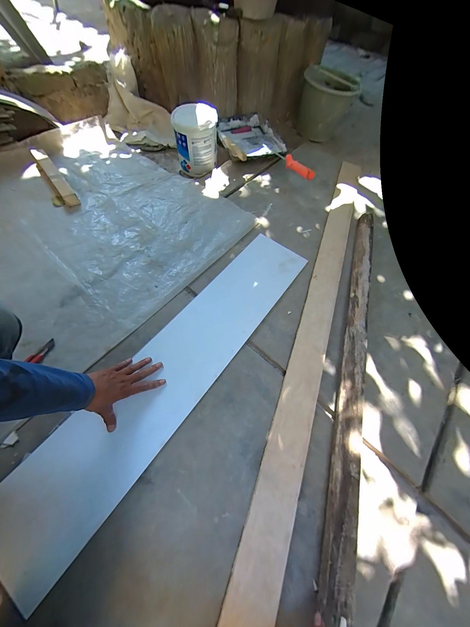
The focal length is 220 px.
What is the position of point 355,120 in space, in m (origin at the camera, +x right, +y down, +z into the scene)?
(0.758, -1.213, 1.368)

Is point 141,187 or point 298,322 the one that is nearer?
point 298,322

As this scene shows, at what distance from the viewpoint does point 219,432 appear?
501mm

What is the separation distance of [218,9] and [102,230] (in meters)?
1.100

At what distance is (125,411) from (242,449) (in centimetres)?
28.1

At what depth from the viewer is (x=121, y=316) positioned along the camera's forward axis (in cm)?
62.0

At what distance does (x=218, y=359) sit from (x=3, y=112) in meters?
1.137

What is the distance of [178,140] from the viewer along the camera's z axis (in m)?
0.900

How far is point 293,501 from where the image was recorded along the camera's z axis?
444mm

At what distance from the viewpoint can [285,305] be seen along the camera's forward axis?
0.678 m

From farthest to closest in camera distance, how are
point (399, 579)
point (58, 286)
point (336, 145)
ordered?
point (336, 145)
point (58, 286)
point (399, 579)

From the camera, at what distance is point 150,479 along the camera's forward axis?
17.87 inches

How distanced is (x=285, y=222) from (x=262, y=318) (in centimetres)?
43.7

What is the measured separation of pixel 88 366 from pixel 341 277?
31.22 inches

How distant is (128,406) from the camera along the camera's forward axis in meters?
0.504

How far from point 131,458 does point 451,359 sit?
0.882m

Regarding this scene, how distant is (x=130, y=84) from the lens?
3.351 feet

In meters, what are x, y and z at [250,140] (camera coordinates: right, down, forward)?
(0.076, -0.853, 1.076)

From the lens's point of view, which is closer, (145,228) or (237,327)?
(237,327)

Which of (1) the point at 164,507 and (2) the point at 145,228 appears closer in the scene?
(1) the point at 164,507

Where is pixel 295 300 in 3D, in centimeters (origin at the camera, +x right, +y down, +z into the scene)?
(19.0, -4.0, 69.0)

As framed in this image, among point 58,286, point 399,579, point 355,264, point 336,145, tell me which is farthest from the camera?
point 336,145

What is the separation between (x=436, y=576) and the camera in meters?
0.417
